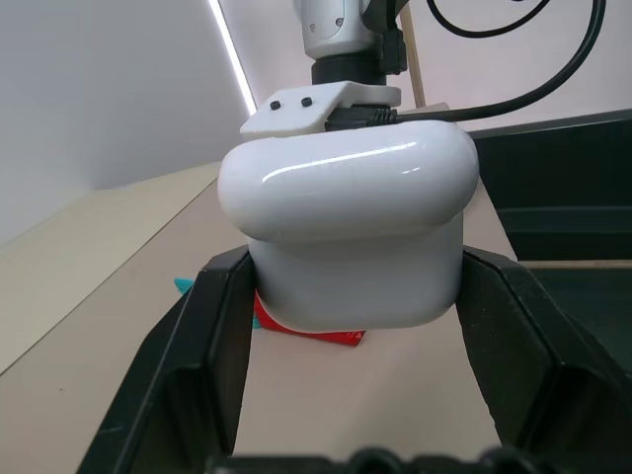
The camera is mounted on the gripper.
The picture puts the surface at (86, 276) at a depth of 16.7 in.
Relative to the camera, the surface at (381, 143) sits at a depth of 2.9 in.
The surface at (343, 116) and the surface at (231, 158) sit about 4.3 in from each other.
The z-distance from the camera to the surface at (343, 116) is 6.9 in.
